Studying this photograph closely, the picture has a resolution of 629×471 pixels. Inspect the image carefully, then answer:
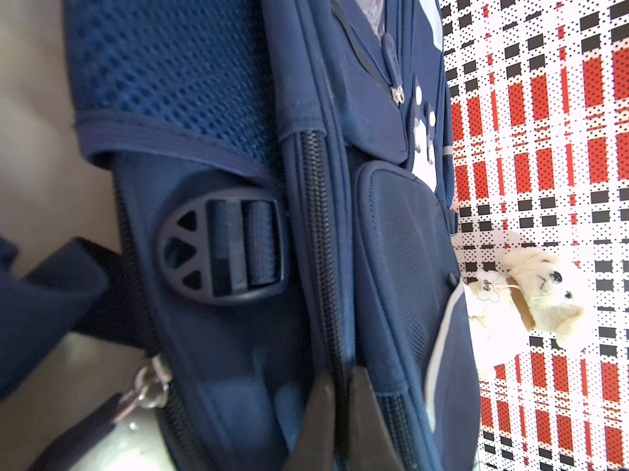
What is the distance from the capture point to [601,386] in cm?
43.0

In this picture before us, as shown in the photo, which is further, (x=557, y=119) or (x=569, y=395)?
(x=569, y=395)

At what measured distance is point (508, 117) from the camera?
0.453 meters

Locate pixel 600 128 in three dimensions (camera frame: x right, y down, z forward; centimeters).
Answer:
(45.8, -16.0, 38.0)

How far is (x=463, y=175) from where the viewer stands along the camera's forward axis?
0.514 m

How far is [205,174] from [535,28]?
61.0 centimetres

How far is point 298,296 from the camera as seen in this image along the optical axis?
9.0 cm

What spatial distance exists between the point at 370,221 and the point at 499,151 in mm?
514

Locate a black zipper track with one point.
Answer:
(317,228)

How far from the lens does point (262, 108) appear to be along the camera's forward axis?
8.6cm

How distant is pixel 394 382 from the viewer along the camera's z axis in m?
0.089

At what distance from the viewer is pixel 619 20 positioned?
0.349 m

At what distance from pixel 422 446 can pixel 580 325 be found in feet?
1.457

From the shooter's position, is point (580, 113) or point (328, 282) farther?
point (580, 113)

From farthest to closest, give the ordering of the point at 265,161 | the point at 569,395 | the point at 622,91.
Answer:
the point at 569,395 > the point at 622,91 > the point at 265,161

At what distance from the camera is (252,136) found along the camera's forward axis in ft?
0.271

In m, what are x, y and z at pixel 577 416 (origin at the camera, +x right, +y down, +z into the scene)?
(0.497, 0.321, 0.459)

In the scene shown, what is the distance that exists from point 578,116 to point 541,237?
19.5 cm
